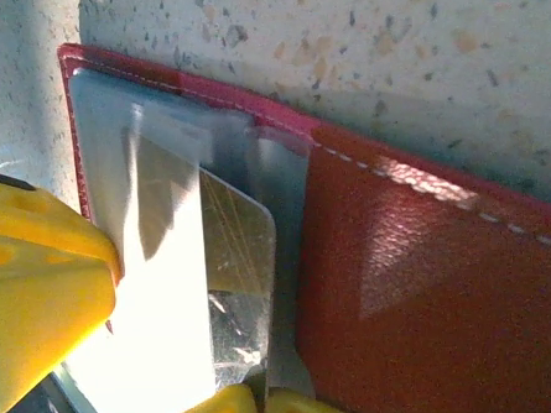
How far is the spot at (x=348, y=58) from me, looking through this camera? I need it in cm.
7.0 centimeters
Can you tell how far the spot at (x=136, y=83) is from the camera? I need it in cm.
11.1 centimeters
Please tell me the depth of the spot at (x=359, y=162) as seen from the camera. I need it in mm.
64 millimeters
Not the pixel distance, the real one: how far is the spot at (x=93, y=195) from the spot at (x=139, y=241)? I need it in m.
0.025 meters
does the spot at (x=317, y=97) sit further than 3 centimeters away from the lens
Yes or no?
Yes
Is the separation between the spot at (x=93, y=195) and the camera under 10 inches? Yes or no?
Yes
